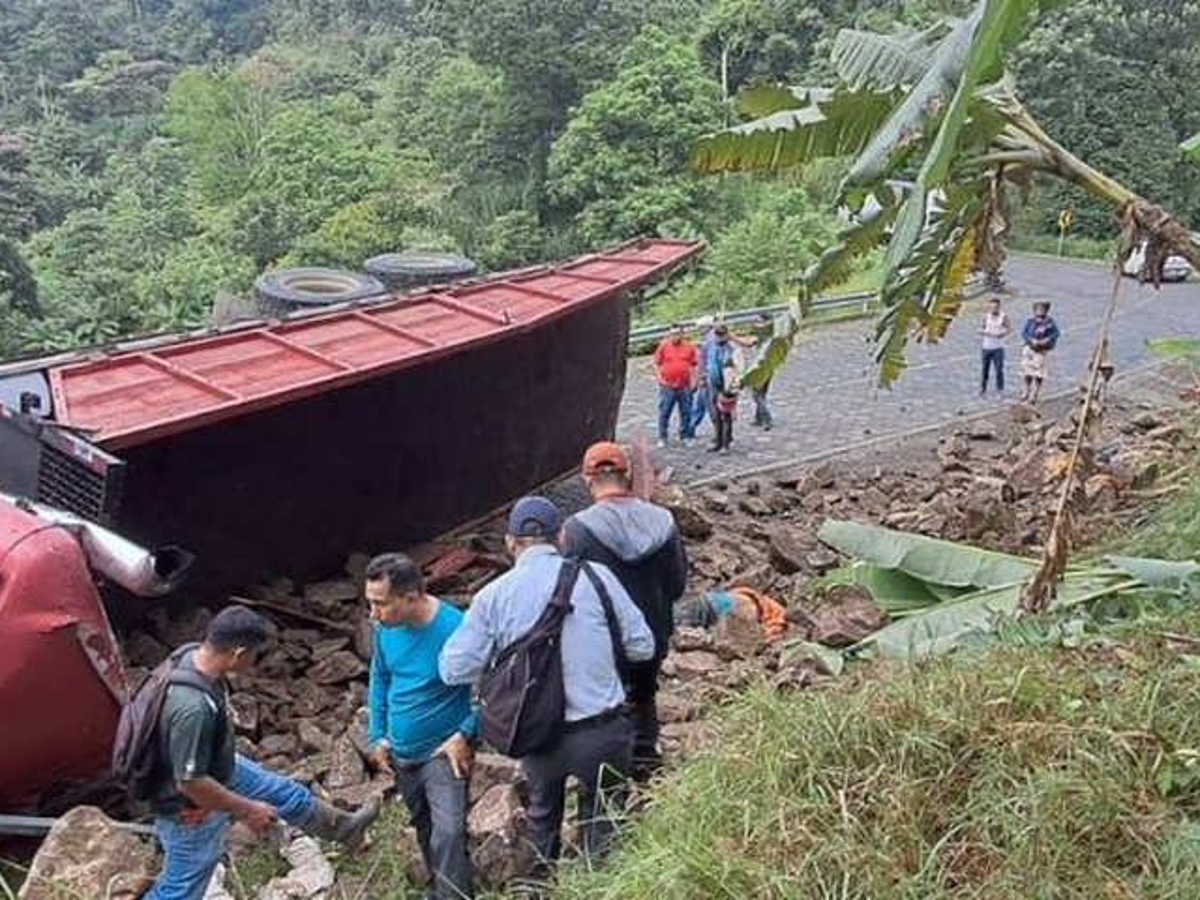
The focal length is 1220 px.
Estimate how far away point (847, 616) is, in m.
5.01
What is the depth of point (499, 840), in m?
3.59
